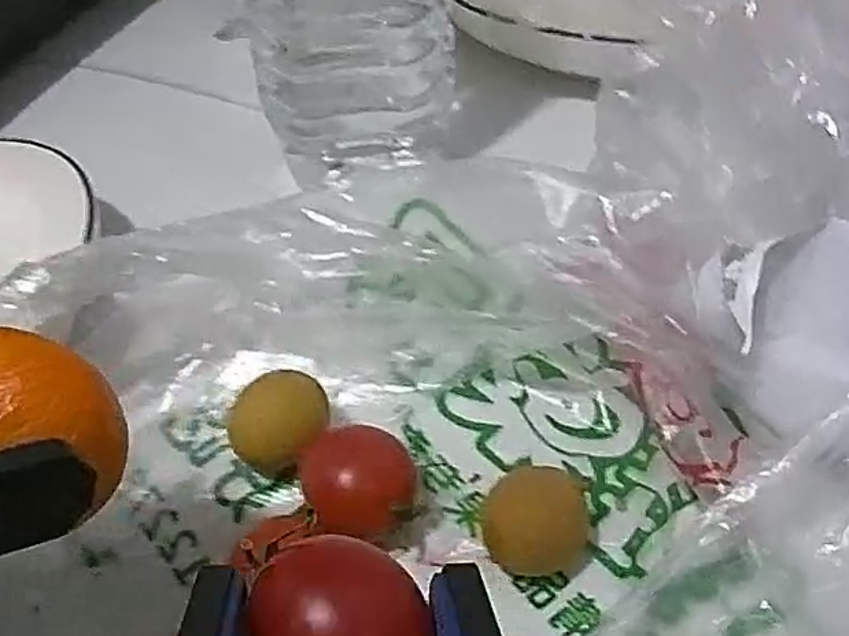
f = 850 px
If you sort the small red tomato at pixel (358, 474) and the orange at pixel (0, 388) by negative x ascending, which is at index 0, the orange at pixel (0, 388) or the small red tomato at pixel (358, 474)? the small red tomato
If this photo were flipped top to bottom, would the orange at pixel (0, 388) appear to the right or left of the small red tomato at pixel (358, 474)? left
